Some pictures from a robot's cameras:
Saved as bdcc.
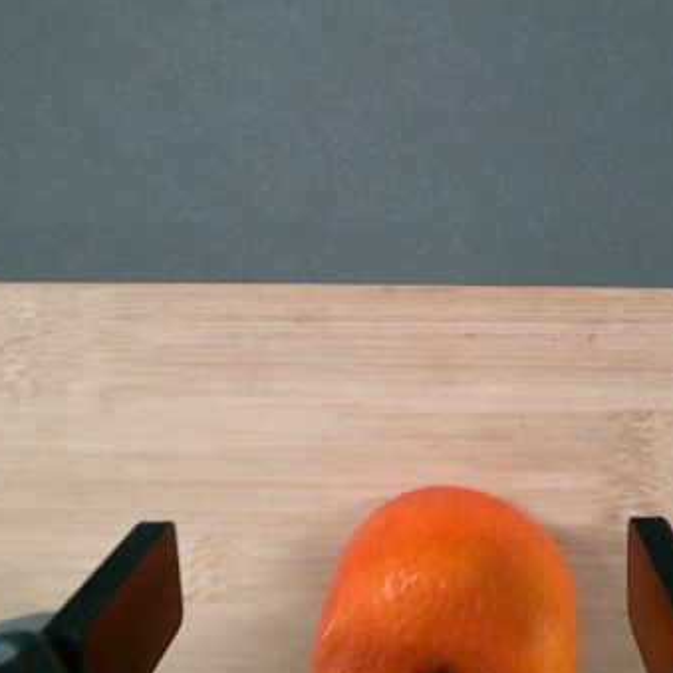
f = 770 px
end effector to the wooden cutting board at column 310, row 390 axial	6.4 centimeters
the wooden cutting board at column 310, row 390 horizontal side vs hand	left
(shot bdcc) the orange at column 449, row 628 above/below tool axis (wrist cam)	down by 1.1 centimeters
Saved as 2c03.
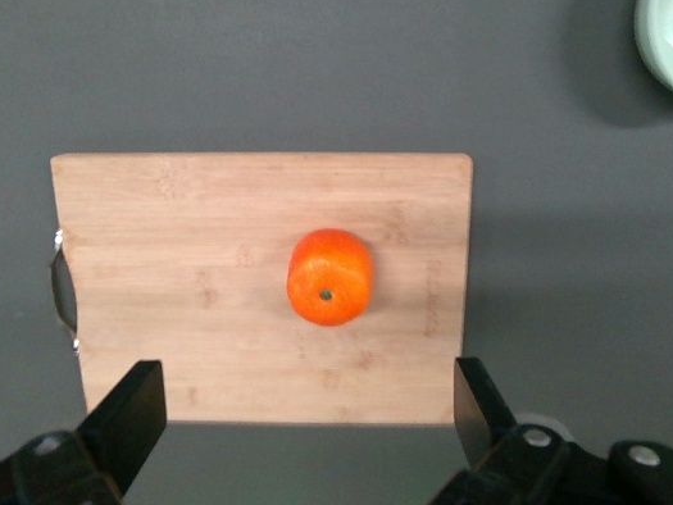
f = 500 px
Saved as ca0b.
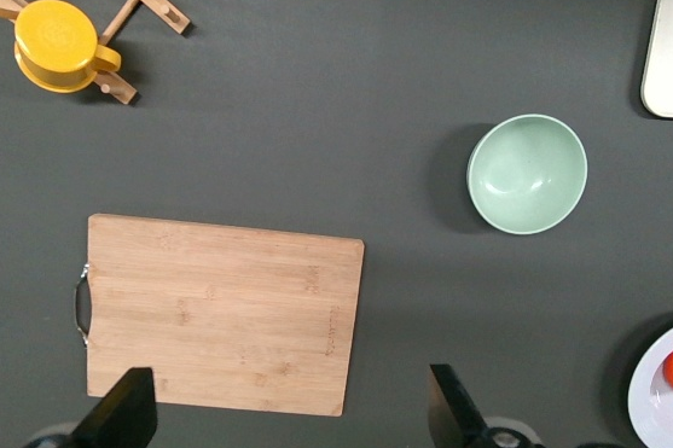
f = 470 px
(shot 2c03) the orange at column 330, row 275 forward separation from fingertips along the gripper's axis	18.7 centimeters
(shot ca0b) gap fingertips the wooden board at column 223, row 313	43.7 centimeters
